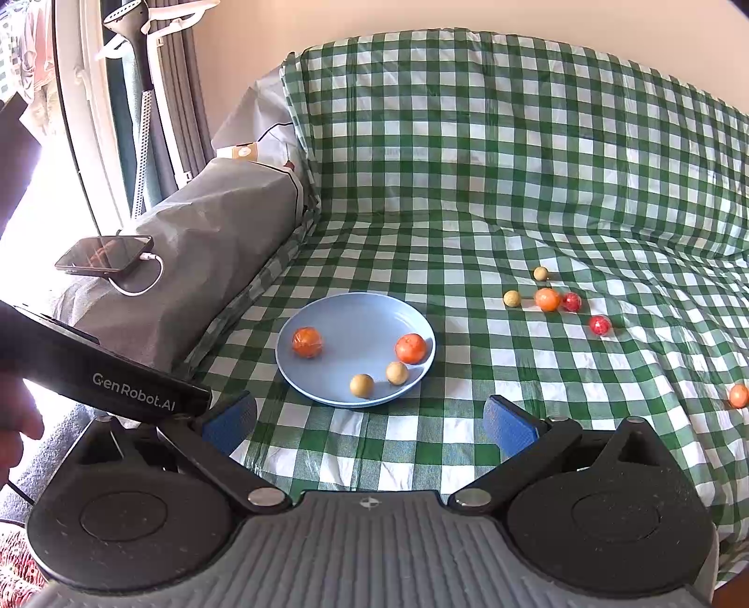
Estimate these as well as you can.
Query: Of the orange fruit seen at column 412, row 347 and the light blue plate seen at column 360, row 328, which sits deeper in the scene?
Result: the light blue plate
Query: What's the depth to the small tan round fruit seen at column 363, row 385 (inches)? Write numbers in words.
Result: fifteen inches
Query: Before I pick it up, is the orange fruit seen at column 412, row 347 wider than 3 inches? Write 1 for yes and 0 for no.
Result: 0
